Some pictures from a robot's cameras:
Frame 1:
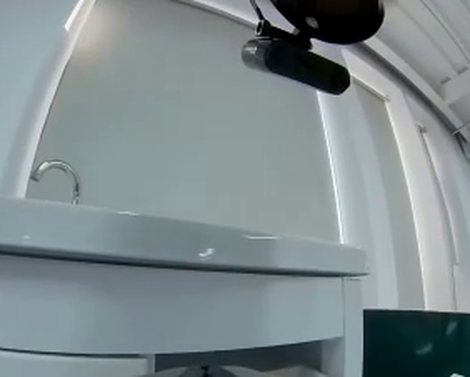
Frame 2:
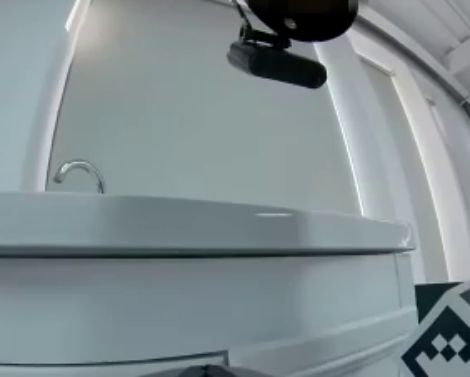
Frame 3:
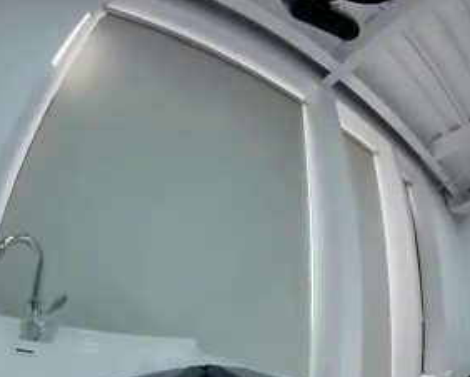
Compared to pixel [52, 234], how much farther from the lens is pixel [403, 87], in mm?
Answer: 1451 mm
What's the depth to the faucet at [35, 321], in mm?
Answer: 464 mm
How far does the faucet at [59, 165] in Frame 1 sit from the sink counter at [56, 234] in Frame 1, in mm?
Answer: 487 mm
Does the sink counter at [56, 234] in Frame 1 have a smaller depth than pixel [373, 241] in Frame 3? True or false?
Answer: true
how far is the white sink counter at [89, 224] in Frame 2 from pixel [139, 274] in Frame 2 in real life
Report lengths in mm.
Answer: 61 mm
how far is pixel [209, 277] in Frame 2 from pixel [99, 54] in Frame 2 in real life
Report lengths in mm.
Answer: 1331 mm
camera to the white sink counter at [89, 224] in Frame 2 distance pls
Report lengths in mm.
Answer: 177 mm
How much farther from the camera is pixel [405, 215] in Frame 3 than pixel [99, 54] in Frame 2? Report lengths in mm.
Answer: 963 mm
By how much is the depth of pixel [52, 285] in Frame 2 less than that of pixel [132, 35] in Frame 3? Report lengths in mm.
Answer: 1288 mm
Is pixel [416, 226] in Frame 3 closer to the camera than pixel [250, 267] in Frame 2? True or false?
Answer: false
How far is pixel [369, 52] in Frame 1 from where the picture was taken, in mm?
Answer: 2237 mm
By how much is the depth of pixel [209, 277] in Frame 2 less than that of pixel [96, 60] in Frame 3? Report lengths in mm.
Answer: 1005 mm
